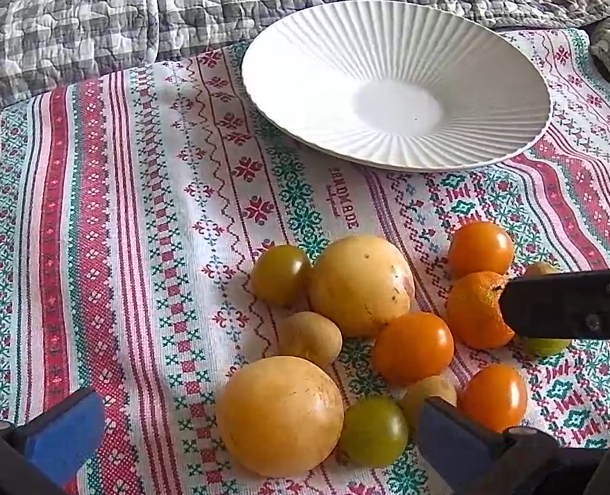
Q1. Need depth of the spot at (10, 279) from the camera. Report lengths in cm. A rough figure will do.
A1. 27 cm

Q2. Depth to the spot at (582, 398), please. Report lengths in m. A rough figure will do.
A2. 0.23 m

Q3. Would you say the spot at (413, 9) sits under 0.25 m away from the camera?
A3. No

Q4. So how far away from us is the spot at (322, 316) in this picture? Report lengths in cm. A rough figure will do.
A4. 24 cm

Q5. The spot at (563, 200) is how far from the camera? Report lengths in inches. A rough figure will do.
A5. 12 in

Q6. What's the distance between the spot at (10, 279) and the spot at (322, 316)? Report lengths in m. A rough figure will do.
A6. 0.18 m

